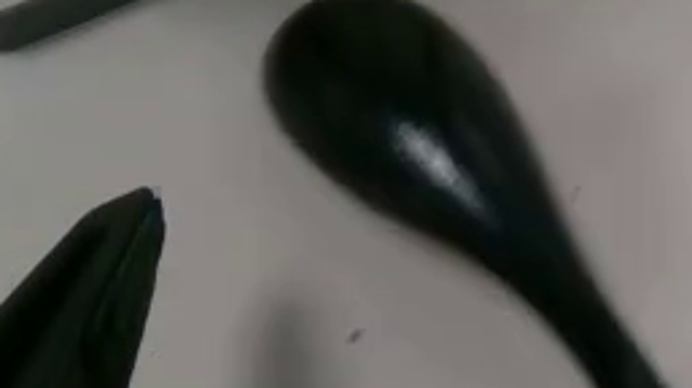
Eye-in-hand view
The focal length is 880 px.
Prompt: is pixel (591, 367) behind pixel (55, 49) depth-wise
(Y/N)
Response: N

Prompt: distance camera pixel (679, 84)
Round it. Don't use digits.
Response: nineteen centimetres

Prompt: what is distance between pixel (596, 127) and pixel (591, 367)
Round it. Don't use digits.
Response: five centimetres

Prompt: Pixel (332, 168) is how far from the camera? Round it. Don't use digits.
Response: seventeen centimetres

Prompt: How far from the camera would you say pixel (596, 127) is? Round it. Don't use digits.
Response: nineteen centimetres

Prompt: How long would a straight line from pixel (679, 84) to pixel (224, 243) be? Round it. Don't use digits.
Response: eleven centimetres

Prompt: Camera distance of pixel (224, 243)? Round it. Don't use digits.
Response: eighteen centimetres

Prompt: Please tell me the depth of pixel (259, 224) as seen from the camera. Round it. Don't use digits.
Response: eighteen centimetres

